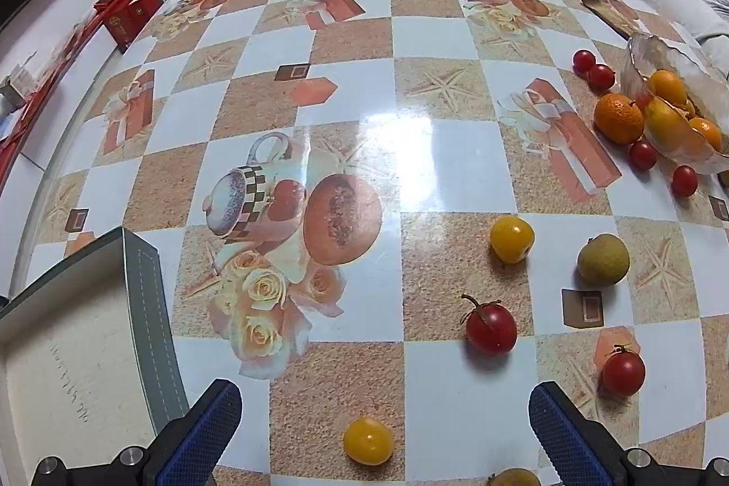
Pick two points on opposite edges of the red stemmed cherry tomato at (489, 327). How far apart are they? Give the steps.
True size ≈ 2.2 cm
Edges: (489, 302), (489, 354)
Size in the image = 354 - 302 = 52 px
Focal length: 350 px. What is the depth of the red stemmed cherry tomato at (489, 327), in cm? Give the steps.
Depth = focal length * true size / size in the image = 350 * 2.2 / 52 = 14.8 cm
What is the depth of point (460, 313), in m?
0.160
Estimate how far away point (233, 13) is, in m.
0.257
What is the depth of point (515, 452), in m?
0.140
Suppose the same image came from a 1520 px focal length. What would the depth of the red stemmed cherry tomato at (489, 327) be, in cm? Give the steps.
Depth = focal length * true size / size in the image = 1520 * 2.2 / 52 = 64.3 cm
